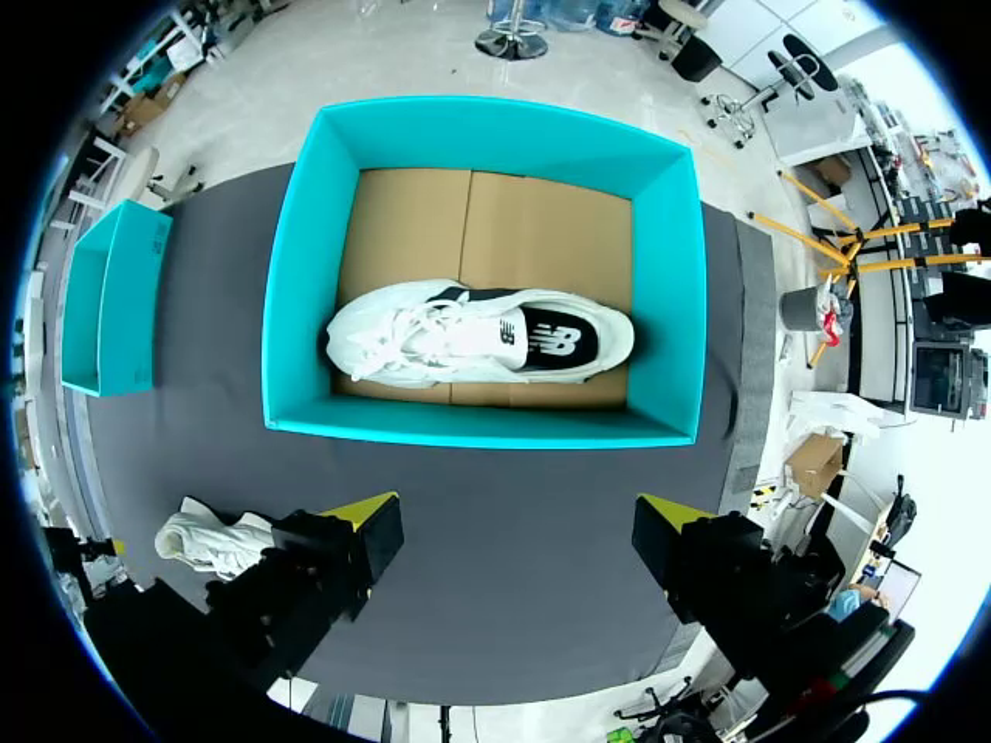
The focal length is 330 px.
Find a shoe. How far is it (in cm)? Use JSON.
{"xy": [418, 333], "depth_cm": 26.5}
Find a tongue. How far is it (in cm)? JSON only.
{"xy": [476, 336], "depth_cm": 26.5}
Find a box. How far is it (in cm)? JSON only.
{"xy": [507, 138], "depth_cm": 26.3}
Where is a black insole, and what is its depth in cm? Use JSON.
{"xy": [562, 341], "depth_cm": 31.8}
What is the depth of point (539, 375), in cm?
28.2
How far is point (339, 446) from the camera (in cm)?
34.4
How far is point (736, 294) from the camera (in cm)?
41.2
